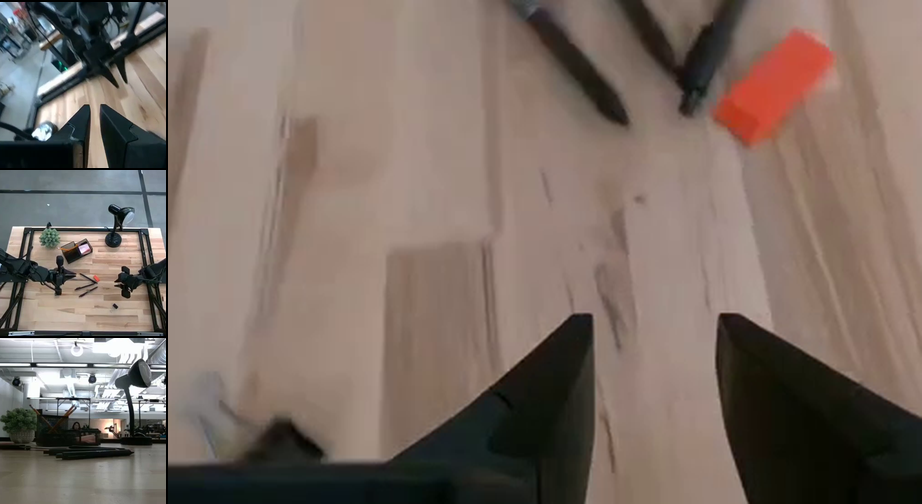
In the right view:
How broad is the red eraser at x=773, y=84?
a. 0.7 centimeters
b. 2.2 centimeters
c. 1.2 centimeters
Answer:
b
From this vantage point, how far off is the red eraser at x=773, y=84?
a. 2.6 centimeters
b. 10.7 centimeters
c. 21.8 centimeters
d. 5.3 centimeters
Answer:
c
